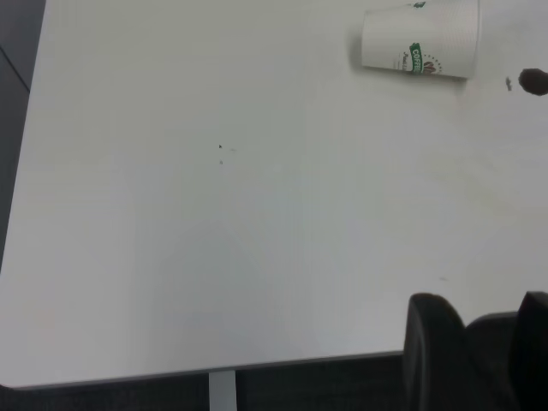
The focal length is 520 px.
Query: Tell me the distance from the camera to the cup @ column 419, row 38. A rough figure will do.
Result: 0.55 m
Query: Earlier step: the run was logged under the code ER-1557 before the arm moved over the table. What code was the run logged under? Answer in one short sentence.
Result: The run was logged under the code ER-1557.
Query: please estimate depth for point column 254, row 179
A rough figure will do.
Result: 0.55 m
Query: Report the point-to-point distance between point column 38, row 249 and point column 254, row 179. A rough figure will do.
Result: 0.23 m
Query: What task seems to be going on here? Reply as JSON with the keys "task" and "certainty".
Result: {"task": "possibly picking up or standing up the cup lying on the table", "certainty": "low"}
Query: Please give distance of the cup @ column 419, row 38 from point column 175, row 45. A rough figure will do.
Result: 0.29 m
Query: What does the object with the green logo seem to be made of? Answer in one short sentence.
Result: It seems to be made of paper.
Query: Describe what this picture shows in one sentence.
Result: A mostly bare white tabletop seen from above, with a white cup bearing a green logo lying on its side near the top, a dark spot at the right, and dark gripper fingers at the lower right.
